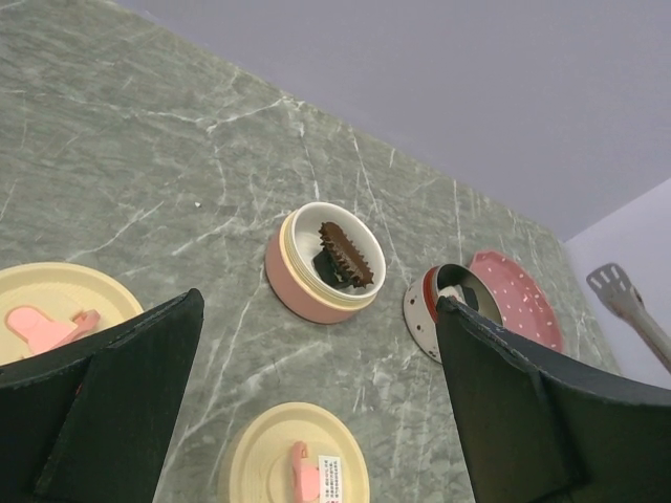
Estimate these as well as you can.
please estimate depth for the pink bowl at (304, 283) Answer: 36.2 cm
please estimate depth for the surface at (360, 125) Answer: 66.8 cm
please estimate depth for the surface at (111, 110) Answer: 40.3 cm
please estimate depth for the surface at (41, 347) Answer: 24.8 cm
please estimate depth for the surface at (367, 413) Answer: 37.9 cm
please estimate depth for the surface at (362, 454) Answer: 35.4 cm
